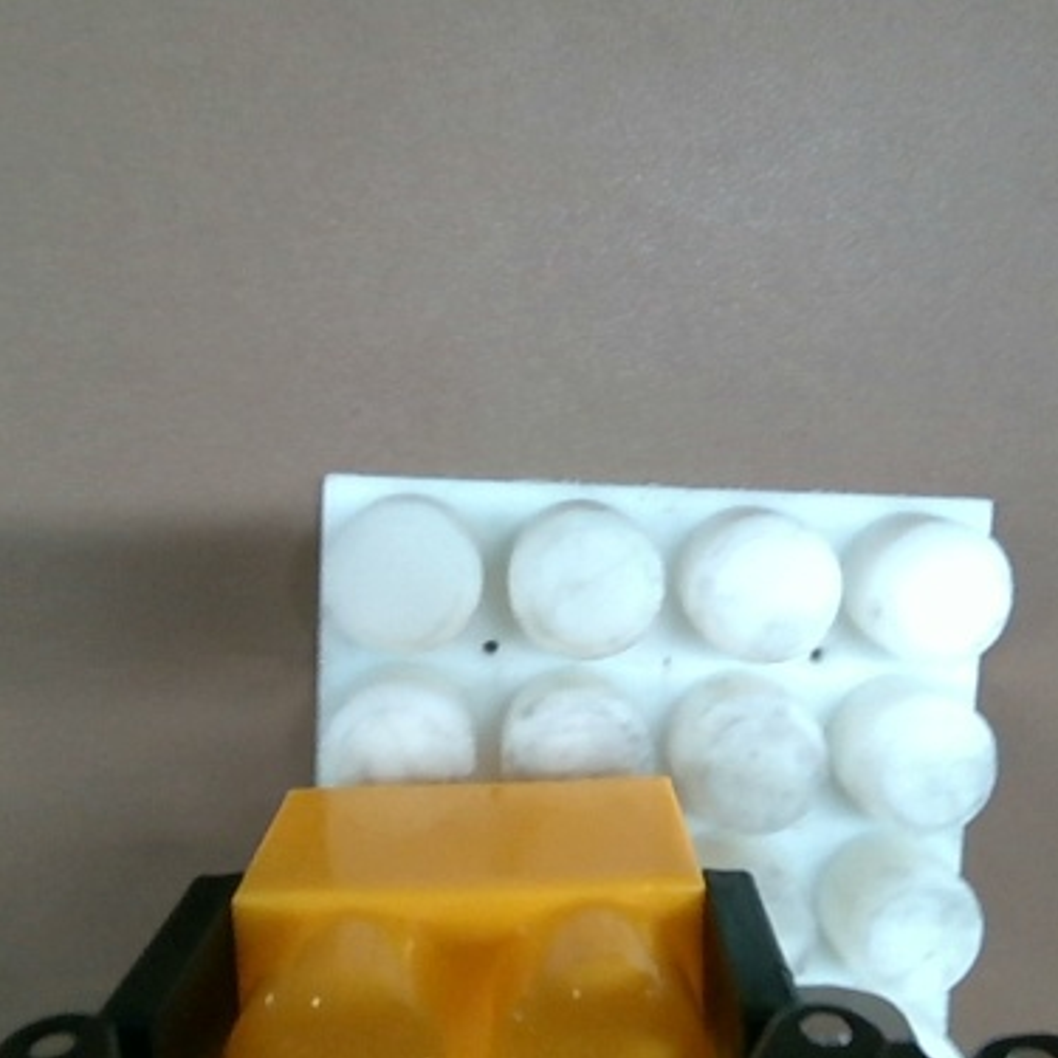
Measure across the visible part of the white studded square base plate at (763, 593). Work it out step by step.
Actual span ≈ 12.0 cm
Edge pixels: (318, 750), (992, 782)
Span in the image = √((992 − 318)² + (782 − 750)²) = 675 px
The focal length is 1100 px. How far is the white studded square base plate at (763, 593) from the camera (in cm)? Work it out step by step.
Depth = focal length × actual span / span in the image = 1100 × 12.0 / 675 = 19.6 cm
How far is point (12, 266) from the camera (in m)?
0.198
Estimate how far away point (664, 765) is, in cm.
19.9
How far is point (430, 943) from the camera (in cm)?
14.0
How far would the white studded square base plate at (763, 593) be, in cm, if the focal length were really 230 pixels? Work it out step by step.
Depth = focal length × actual span / span in the image = 230 × 12.0 / 675 = 4.1 cm
